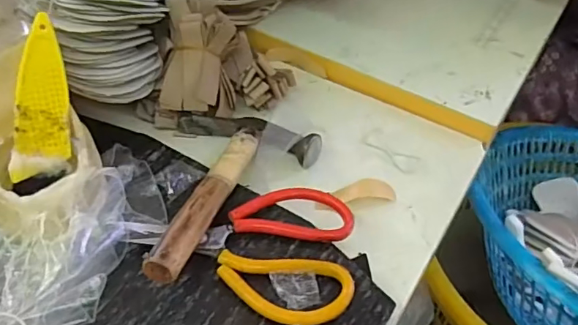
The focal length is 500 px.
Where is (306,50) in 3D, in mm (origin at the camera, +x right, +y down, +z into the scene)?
(20, -127, 565)

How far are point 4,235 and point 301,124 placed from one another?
27.6cm

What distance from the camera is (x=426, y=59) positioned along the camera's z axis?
1.835ft

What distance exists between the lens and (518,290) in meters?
0.552

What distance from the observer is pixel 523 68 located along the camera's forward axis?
1.787 feet

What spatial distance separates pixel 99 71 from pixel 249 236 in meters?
0.211

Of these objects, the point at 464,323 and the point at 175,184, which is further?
the point at 464,323

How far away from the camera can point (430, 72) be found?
1.782 feet

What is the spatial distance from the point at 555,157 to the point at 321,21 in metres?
0.448

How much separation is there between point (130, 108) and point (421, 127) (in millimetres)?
295

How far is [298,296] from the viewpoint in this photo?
1.196 feet

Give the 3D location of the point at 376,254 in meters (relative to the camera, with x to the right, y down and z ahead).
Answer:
(0.073, 0.077, 0.418)

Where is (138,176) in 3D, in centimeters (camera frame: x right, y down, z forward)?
(-13.2, 1.3, 44.2)

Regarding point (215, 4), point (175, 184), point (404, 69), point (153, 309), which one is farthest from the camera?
point (404, 69)

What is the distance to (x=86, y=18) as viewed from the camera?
0.441m

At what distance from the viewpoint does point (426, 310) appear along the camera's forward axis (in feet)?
2.253

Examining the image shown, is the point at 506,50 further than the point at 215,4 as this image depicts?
Yes

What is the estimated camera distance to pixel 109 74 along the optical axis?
0.469 meters

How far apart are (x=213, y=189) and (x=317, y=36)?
262mm

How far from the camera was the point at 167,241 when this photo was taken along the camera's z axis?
1.154ft

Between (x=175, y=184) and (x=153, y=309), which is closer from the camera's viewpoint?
(x=153, y=309)

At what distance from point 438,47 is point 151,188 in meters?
0.360

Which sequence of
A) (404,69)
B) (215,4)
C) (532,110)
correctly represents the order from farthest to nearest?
1. (532,110)
2. (404,69)
3. (215,4)
